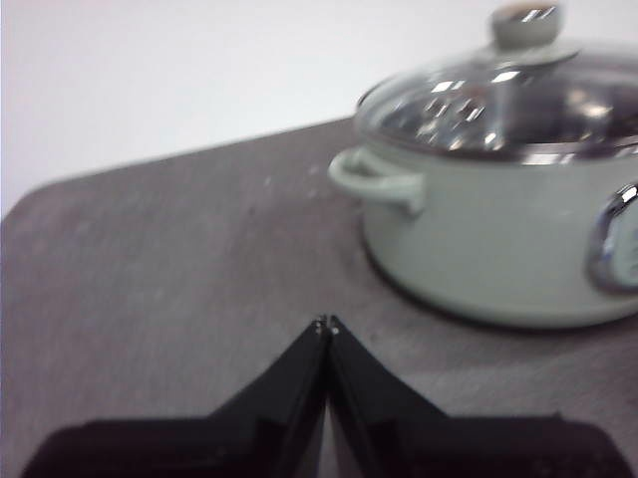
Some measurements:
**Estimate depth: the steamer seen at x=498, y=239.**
25.6 cm

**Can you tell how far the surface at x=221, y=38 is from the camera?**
70.5 cm

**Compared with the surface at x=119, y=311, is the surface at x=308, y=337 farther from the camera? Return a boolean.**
false

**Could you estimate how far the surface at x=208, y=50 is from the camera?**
71.0 cm

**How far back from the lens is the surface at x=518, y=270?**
26.1 cm

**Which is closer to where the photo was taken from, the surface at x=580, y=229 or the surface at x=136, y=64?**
the surface at x=580, y=229

